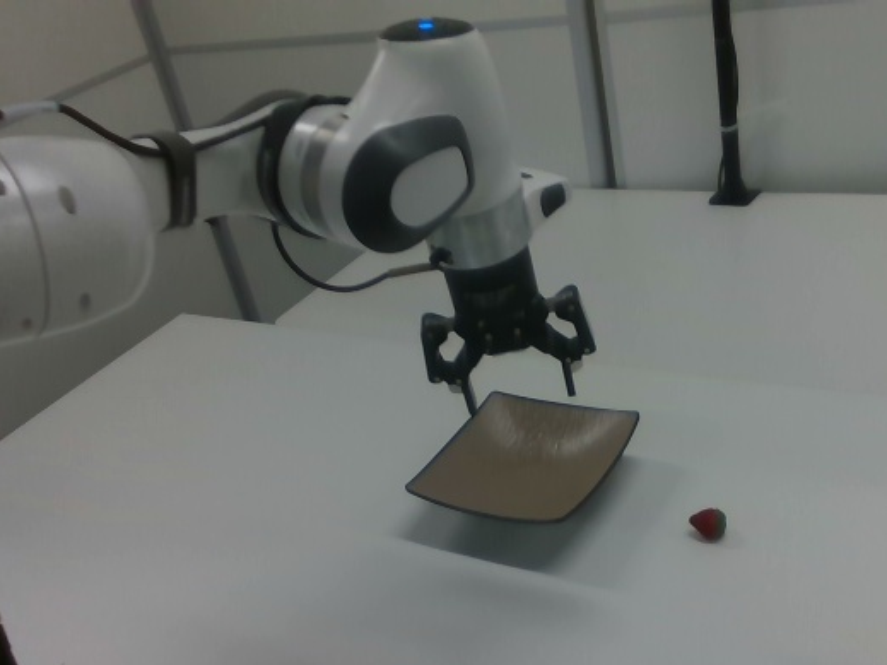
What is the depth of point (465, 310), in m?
0.861
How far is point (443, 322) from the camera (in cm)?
89.9
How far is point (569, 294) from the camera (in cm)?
88.8
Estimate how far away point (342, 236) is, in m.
0.734
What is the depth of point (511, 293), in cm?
84.8
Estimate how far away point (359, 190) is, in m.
0.697
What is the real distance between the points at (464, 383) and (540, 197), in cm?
18.7
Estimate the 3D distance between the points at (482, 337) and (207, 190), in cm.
26.3
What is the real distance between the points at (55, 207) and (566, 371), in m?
0.486
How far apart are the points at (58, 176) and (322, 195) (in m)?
0.200
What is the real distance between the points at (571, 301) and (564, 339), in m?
0.056
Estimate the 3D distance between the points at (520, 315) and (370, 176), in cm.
23.1
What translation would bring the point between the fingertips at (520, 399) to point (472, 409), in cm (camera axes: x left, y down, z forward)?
4.4, 0.9, -0.8
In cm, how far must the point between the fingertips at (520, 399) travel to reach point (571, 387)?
5.1
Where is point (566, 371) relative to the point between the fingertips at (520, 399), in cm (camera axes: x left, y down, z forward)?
-4.1, -2.4, -3.1
